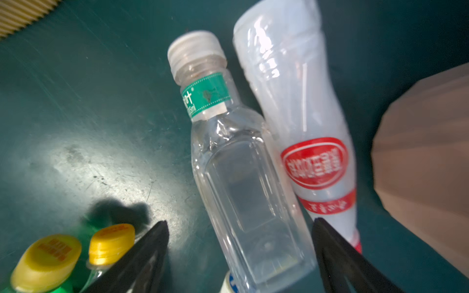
If the robot picked up the pot near <426, 165>, it would carry it to the white bottle near <299, 101> by moving it to the left in the frame.
Considering only the image's vertical axis, the way the pot near <426, 165> lies from the white bottle near <299, 101> is down.
